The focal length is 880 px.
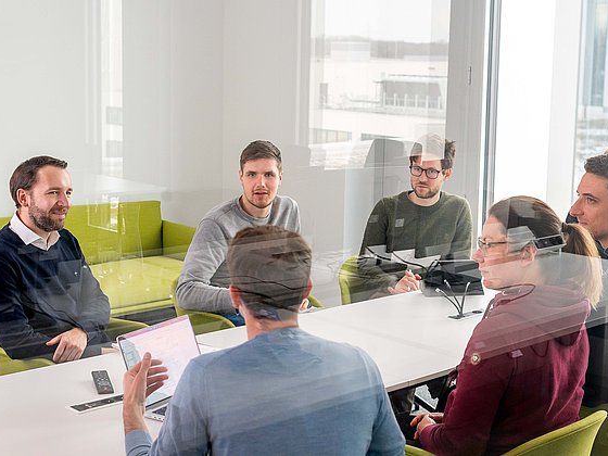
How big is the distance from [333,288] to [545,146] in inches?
38.4

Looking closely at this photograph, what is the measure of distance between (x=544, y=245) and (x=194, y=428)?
124 cm

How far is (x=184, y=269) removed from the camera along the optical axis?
152 cm

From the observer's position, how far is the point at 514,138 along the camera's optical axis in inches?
93.4

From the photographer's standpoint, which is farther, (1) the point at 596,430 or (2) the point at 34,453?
(1) the point at 596,430

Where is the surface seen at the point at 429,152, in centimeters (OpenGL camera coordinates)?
(29, 18, -206)

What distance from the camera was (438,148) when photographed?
6.85 feet

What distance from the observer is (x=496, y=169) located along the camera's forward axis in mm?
2299

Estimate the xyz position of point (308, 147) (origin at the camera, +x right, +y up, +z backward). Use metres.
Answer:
(0.01, 0.15, -1.69)

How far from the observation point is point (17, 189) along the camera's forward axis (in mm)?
1227

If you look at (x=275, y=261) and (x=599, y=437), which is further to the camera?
(x=599, y=437)

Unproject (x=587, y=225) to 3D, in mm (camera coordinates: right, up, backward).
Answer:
(842, 8, -2622)

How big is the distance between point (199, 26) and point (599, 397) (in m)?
1.92

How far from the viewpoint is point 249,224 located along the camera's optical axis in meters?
1.62

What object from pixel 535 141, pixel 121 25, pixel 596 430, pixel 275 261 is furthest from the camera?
pixel 535 141

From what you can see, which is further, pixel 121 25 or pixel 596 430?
pixel 596 430

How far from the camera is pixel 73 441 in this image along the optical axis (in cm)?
149

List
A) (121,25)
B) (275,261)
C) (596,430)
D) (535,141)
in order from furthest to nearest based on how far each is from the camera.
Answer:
(535,141), (596,430), (275,261), (121,25)

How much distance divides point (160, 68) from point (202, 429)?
66 centimetres

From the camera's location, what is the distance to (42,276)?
1322 mm

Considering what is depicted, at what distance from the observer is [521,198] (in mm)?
2403

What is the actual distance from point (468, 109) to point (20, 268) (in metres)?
1.25

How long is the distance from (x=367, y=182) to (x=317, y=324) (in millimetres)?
322
